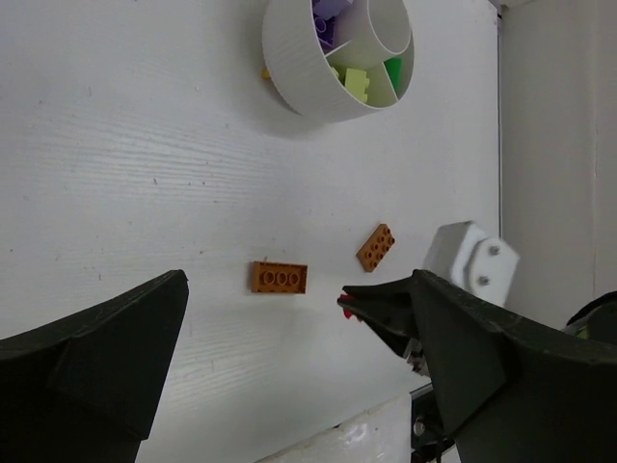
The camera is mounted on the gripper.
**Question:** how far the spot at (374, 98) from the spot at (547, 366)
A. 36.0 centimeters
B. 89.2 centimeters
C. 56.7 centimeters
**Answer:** A. 36.0 centimeters

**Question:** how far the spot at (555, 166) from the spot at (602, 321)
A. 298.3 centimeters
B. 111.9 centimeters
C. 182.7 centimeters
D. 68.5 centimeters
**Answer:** D. 68.5 centimeters

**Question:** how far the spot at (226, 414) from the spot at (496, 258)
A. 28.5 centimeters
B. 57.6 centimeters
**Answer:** A. 28.5 centimeters

